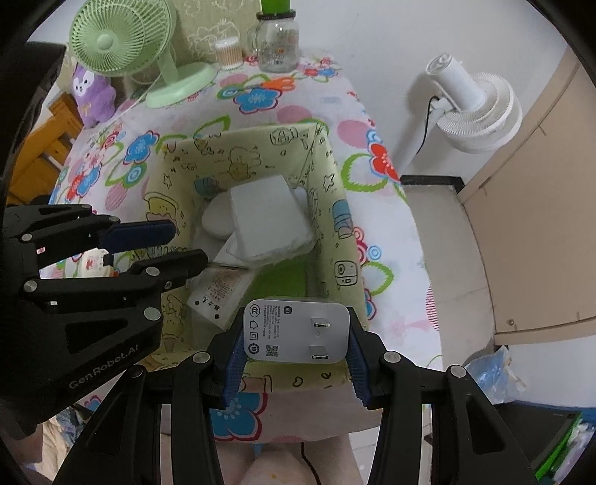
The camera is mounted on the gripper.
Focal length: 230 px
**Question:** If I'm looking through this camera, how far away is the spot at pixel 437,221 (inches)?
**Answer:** Around 40.9 inches.

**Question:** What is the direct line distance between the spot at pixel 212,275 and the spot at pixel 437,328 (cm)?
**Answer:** roughly 24.0 centimeters

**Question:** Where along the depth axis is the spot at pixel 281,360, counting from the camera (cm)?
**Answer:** It's roughly 9.3 centimeters from the lens.

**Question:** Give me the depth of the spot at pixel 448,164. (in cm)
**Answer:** I'd say 92.2 centimeters.

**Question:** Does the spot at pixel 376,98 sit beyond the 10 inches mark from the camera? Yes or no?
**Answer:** yes

